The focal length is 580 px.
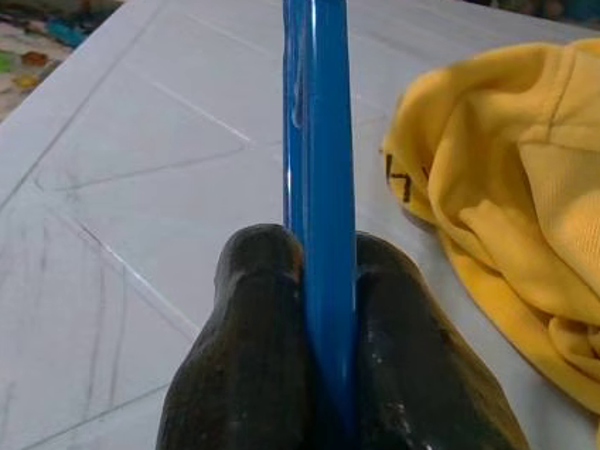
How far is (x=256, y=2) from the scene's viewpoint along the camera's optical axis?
0.545m

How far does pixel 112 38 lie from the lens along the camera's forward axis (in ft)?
1.297

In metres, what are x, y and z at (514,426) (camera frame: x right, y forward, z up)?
(0.023, 0.062, -0.021)

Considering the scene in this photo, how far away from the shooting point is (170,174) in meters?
0.267

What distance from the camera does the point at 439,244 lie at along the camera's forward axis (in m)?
0.261

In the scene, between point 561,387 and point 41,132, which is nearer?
point 561,387

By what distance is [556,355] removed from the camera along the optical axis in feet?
0.678

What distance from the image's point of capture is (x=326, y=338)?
68 millimetres

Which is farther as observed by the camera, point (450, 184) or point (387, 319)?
point (450, 184)

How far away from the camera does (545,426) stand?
0.189 meters

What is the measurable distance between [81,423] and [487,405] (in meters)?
0.128

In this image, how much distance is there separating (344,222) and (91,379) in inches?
4.88

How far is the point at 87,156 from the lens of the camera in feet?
0.870

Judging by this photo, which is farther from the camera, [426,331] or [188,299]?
[188,299]

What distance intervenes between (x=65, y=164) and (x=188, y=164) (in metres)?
0.056

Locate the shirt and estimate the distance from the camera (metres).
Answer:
(554, 203), 0.211 metres

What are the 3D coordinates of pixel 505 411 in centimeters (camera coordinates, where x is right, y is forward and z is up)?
(2.2, 6.4, -2.0)

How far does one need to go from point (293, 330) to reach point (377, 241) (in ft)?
0.074
